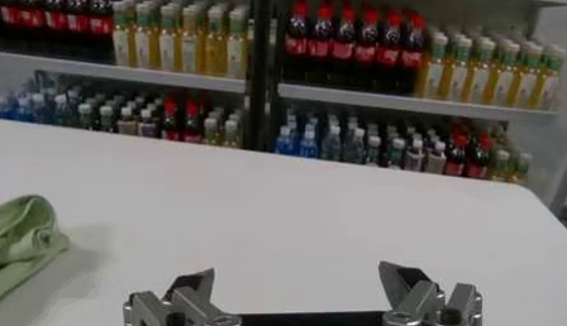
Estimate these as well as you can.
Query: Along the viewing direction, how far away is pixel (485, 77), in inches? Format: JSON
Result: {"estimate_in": 51.6}
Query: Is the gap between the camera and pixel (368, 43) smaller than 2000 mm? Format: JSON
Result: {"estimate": true}
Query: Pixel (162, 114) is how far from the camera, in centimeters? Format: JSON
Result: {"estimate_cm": 146.8}
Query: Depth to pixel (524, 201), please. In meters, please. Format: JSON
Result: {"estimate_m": 0.604}
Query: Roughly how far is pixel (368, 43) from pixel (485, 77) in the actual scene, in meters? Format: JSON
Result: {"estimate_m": 0.382}
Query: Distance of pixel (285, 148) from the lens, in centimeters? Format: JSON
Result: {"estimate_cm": 141.6}
